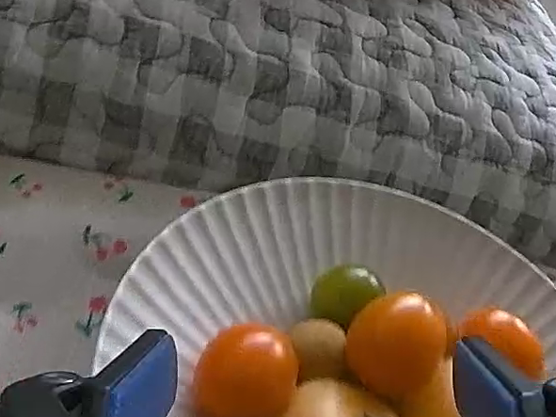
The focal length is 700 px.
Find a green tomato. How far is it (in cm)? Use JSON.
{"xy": [343, 288], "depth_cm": 25.0}
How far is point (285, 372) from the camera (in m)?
0.21
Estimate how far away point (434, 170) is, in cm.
33.4
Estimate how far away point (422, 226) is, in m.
0.29
